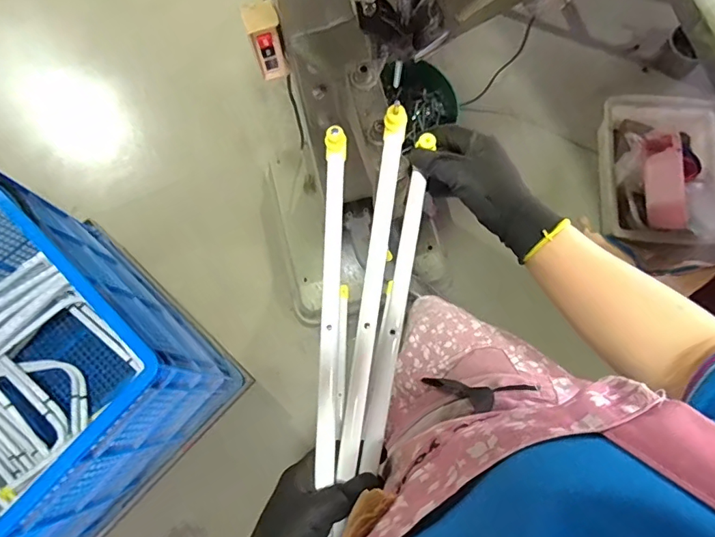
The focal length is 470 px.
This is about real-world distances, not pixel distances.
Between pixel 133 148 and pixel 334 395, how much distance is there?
146.5 centimetres

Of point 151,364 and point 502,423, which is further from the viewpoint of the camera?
point 151,364

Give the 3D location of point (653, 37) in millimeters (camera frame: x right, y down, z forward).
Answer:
(1070, -831, 1732)

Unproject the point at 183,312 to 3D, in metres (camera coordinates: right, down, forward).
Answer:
(-0.530, 0.136, 1.447)

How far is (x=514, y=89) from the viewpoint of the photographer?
173.0 centimetres

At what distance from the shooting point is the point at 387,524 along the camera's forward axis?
25.3 centimetres

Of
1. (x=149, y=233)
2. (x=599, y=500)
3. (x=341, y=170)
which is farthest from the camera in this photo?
(x=149, y=233)

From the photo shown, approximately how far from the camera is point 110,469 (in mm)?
946

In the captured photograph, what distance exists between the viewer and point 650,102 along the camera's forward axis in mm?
1569

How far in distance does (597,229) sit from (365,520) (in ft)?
4.95

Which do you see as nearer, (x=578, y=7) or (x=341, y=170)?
(x=341, y=170)

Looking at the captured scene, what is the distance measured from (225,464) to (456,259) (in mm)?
916

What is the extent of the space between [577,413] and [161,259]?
148.1 cm

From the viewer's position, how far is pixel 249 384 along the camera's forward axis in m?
1.34

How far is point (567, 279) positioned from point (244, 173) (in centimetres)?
137.1

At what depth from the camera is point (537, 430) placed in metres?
0.23

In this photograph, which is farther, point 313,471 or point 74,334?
point 74,334

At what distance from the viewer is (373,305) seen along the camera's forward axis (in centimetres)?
42.0

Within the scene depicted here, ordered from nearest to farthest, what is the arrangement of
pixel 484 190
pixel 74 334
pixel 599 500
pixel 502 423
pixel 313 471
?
pixel 599 500 → pixel 502 423 → pixel 313 471 → pixel 484 190 → pixel 74 334

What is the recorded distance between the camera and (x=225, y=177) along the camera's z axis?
5.291ft

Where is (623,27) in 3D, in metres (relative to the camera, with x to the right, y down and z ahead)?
(0.995, -0.895, 1.795)

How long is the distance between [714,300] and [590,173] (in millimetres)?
560

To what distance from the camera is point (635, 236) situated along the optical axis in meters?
1.42
